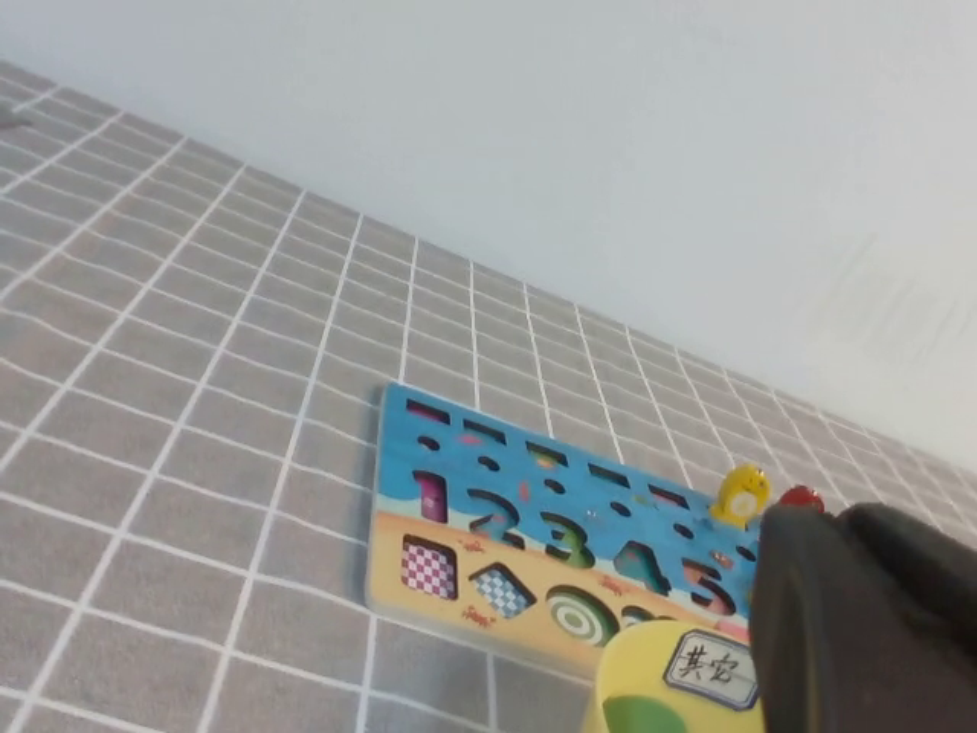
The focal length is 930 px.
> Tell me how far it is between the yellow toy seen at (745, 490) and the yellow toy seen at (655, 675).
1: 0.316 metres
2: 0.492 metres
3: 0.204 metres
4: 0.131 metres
3
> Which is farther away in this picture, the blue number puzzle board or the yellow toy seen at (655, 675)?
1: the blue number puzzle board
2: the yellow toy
1
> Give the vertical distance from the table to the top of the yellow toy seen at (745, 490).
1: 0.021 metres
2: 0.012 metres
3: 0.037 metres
3
